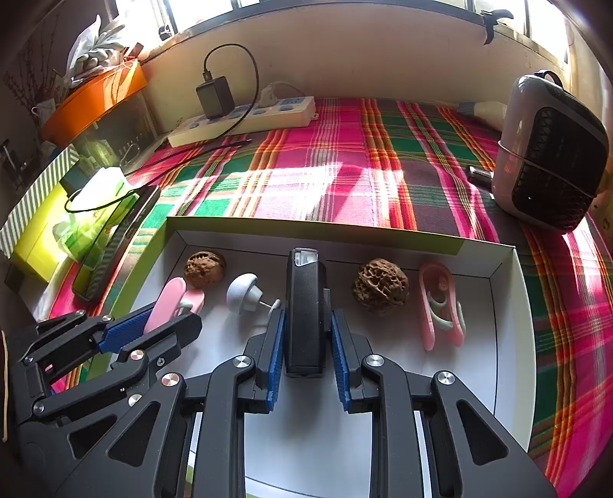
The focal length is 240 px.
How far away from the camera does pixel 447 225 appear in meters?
0.157

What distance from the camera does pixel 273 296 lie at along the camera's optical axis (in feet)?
0.470

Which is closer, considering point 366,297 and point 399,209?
point 366,297

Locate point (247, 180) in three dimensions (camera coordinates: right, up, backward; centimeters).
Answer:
(-5.7, 7.7, -22.3)

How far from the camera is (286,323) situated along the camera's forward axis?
0.351ft

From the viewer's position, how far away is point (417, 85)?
297 mm

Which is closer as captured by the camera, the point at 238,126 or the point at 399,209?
the point at 399,209

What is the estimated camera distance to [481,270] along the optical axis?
119 millimetres

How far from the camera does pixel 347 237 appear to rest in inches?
5.12

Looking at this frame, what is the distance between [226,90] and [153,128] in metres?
0.243

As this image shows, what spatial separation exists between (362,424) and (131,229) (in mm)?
267

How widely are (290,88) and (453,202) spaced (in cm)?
33.6

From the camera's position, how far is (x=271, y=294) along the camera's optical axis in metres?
0.144

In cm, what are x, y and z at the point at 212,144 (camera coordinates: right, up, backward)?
(-13.9, 16.9, -30.7)

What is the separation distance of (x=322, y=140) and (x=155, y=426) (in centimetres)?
28.7

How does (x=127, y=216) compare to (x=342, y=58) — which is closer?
(x=127, y=216)

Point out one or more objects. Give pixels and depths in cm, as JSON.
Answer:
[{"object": "white mushroom-shaped plug", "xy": [245, 293], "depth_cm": 12.2}]

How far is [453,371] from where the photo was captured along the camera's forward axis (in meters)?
0.099
